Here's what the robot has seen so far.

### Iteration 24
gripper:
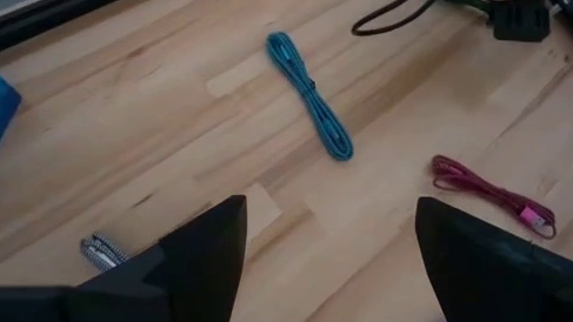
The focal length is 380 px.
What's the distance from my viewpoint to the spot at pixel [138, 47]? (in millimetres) 396 millimetres.
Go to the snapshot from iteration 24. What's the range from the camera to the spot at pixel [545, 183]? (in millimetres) 465 millimetres.
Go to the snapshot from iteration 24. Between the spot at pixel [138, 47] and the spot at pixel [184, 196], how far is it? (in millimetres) 165 millimetres.

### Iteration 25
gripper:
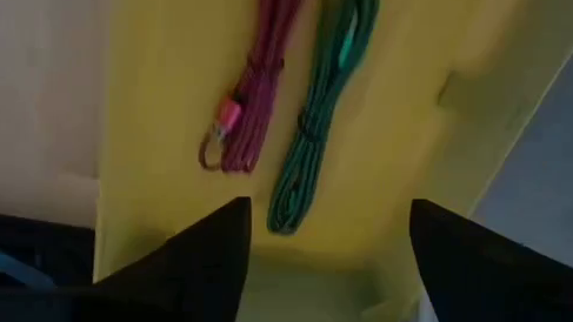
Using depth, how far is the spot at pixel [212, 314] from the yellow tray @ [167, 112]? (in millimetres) 169 millimetres.
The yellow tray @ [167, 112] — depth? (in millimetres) 223 millimetres.

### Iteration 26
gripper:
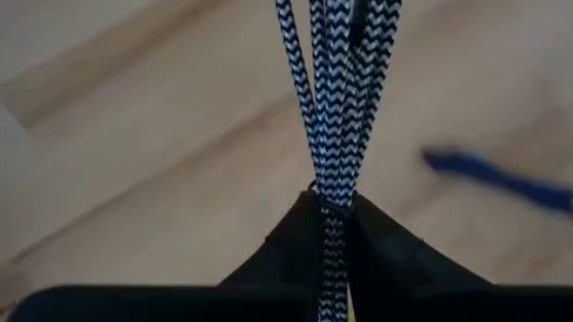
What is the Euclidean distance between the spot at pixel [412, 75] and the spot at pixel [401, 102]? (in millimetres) 21 millimetres.
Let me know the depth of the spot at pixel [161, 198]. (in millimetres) 261 millimetres.
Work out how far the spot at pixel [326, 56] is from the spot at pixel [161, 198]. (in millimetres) 205 millimetres.

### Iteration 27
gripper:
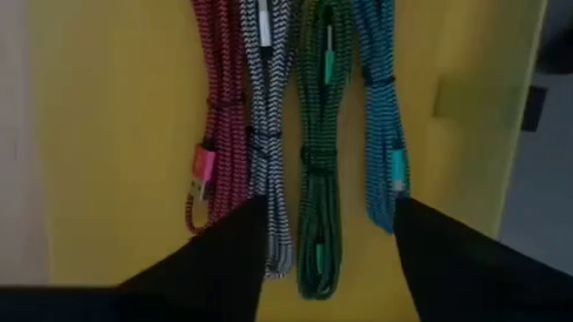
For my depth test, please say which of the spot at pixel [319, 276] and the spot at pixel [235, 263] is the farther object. The spot at pixel [319, 276].
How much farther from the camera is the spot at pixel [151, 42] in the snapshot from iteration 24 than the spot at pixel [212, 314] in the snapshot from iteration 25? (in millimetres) 328 millimetres.
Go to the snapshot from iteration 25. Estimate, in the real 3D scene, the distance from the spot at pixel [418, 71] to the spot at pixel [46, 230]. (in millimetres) 256 millimetres.
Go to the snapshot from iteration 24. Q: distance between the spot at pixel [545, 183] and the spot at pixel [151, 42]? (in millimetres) 497 millimetres.
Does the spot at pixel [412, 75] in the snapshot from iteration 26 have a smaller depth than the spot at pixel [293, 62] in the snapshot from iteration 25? No.
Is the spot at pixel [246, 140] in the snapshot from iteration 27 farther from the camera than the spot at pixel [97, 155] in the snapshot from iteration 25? No.
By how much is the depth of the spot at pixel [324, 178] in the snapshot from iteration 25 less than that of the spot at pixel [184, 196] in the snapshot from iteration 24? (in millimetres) 108 millimetres.
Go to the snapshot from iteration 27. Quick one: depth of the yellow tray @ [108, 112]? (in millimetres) 204 millimetres.
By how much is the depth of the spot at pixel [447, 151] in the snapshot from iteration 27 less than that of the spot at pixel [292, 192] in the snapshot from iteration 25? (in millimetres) 40 millimetres.
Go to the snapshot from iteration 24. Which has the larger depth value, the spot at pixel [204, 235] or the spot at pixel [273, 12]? The spot at pixel [273, 12].
